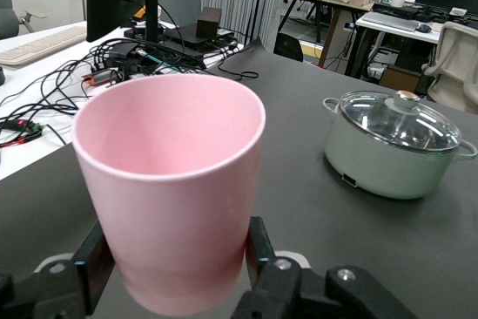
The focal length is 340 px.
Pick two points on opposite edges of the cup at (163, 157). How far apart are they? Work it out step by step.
Real size: about 9.5 cm
Opposite edges: (140, 304), (177, 74)
Size in pixels = sqrt((177 - 140)^2 + (304 - 74)^2) = 233 px
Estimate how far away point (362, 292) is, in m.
0.10
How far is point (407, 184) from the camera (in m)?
0.65
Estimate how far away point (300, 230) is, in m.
0.60
